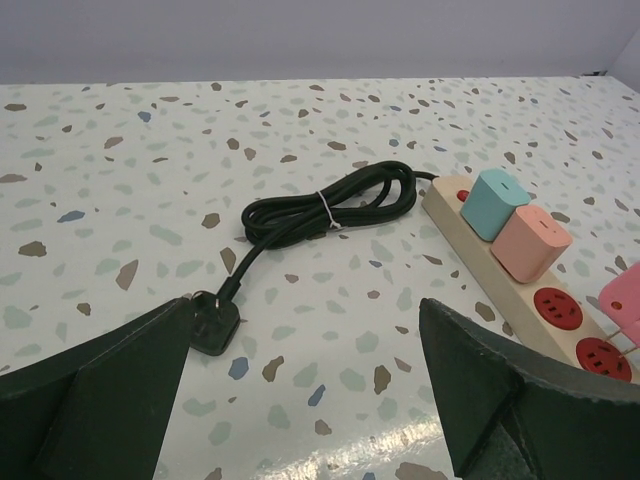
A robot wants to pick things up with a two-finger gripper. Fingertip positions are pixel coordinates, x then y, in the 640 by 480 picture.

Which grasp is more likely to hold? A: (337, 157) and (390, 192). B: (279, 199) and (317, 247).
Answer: B

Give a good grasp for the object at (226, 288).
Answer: [[281, 191], [348, 252]]

